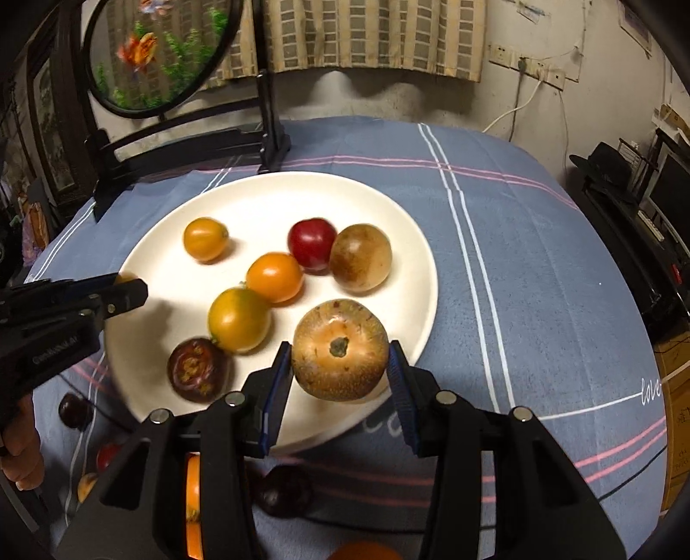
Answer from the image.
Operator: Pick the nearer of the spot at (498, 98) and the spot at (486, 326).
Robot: The spot at (486, 326).
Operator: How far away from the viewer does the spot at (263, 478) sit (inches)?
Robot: 4.0 inches.
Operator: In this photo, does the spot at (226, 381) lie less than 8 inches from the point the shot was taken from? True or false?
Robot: True.
